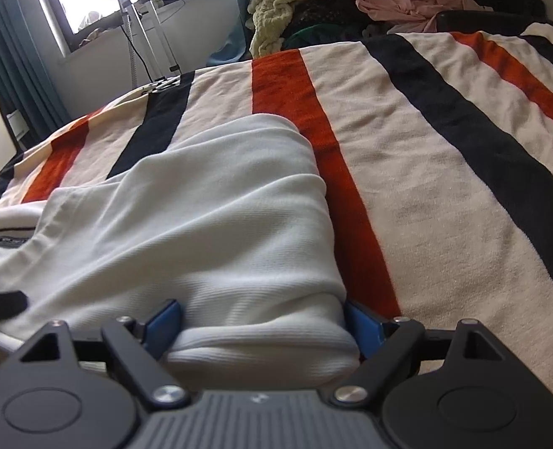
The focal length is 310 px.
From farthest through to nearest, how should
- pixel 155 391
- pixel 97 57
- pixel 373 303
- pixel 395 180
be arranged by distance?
1. pixel 97 57
2. pixel 395 180
3. pixel 373 303
4. pixel 155 391

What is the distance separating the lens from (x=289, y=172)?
0.629 feet

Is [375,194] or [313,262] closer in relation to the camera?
[313,262]

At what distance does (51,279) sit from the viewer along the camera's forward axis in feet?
0.598

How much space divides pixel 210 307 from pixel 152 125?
430 millimetres

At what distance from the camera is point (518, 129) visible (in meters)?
0.273

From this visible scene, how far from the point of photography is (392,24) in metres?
0.973

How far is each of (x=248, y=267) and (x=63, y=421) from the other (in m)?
0.110

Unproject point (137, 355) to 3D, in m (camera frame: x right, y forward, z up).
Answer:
(-0.035, 0.069, -0.033)

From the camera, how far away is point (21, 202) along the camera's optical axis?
0.402m

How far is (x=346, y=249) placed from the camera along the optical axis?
0.204 metres

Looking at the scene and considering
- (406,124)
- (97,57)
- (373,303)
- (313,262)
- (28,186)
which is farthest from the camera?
(97,57)

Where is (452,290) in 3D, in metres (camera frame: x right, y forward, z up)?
(0.106, 0.163, -0.038)

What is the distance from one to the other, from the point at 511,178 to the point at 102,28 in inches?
76.89

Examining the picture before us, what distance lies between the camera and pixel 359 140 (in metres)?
0.300

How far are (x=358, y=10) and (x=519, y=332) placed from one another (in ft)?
4.198

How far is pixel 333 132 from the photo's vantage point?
319 mm

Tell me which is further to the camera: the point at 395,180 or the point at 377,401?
the point at 395,180

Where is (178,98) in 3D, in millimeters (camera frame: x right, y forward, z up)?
(-173, 511, 229)

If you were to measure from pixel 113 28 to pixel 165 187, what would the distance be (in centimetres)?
176.3

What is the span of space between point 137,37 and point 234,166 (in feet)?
5.265

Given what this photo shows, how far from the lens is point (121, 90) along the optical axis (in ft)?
4.985

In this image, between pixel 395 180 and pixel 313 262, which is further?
pixel 395 180
